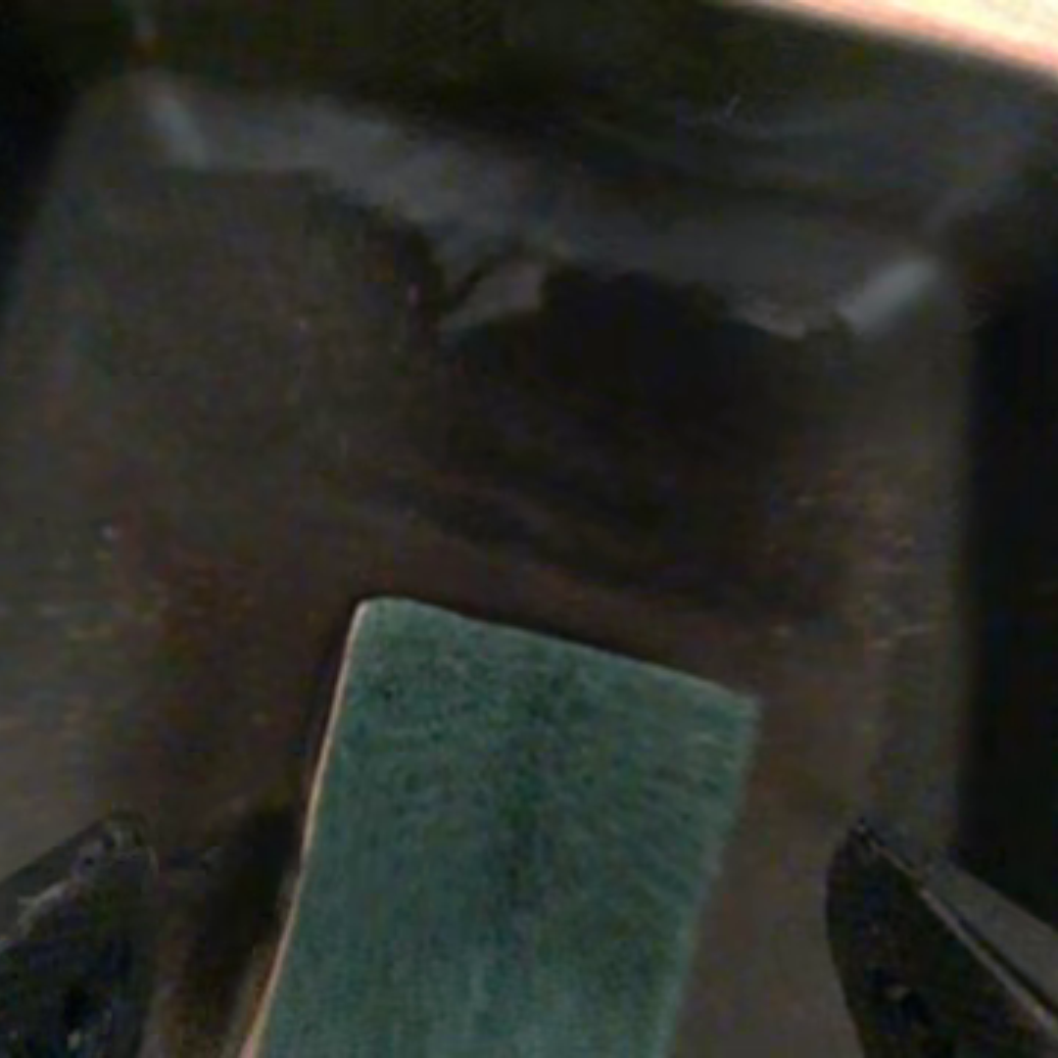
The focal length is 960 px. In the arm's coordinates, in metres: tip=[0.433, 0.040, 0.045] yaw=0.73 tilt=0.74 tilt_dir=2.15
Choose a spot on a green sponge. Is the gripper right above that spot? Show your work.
Green sponge: pixel (518, 839)
Spot straight below the gripper: (444, 844)
Offset right in the picture ≈ 0.011 m
Offset up in the picture ≈ 0.001 m
Picture right, in the arm's axes = (cos(yaw), sin(yaw)) = (cos(0.73), sin(0.73)) = (0.745, 0.667)
Picture up, in the arm's axes = (-sin(yaw), cos(yaw)) = (-0.667, 0.745)
Move = offset right · picture right + offset up · picture up = 0.011 · (0.745, 0.667) + 0.001 · (-0.667, 0.745) = (0.008, 0.008) m
Target = tip + move = (0.433, 0.040) + (0.008, 0.008) = (0.441, 0.048) m
Distance to move = √(0.008² + 0.008²) = 0.011 m
Lined up (within 0.02 m)? 0.011 < 0.02, so yes
